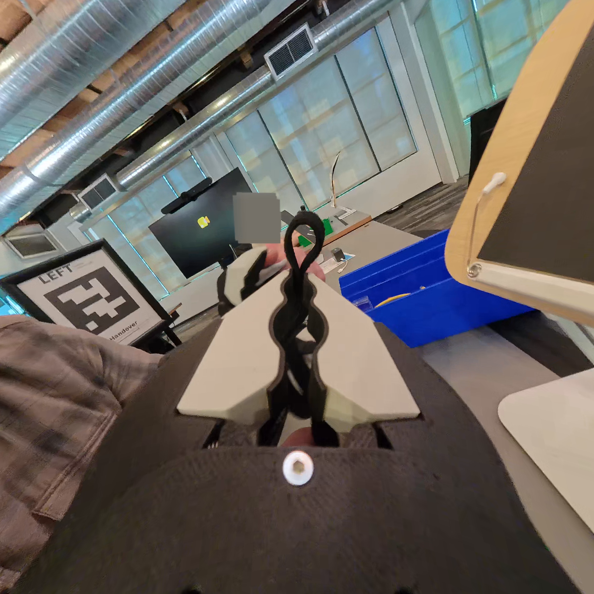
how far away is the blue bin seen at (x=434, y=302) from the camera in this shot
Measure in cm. 36.5
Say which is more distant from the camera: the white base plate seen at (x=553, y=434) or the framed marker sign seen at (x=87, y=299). framed marker sign
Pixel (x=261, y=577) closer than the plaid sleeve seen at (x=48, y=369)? Yes.
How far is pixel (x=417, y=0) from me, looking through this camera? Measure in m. 3.411
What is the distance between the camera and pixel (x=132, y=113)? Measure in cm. 271.1
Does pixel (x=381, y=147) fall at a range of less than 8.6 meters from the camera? Yes.
